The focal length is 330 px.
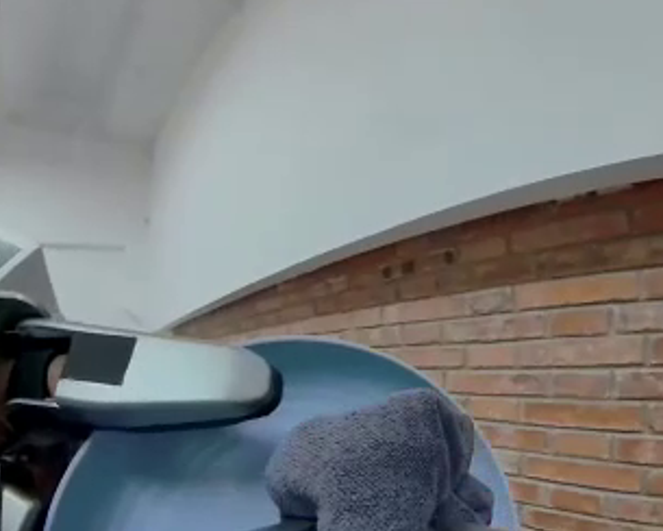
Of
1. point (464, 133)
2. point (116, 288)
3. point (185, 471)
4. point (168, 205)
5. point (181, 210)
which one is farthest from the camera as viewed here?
point (116, 288)

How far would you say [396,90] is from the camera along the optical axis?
0.810 meters

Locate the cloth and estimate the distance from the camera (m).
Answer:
(374, 523), 0.070 m

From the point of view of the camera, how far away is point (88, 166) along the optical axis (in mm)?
3143

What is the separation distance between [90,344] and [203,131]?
2281 mm

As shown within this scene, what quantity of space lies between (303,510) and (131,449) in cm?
9.9

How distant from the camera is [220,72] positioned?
6.449 ft

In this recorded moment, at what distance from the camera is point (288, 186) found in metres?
1.164

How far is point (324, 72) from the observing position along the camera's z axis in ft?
3.511

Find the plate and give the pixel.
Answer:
[164,492]

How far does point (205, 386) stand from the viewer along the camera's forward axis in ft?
0.352

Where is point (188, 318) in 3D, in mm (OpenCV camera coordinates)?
(-1098, 369, 2423)

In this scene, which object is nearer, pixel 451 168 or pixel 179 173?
pixel 451 168

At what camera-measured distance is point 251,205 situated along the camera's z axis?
1387mm

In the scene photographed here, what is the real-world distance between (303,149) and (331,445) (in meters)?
1.123

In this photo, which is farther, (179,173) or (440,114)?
(179,173)

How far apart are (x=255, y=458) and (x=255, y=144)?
1429 mm

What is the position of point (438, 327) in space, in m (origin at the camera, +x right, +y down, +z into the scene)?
(0.273, 0.153, 0.803)

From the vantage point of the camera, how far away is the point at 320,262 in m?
1.072
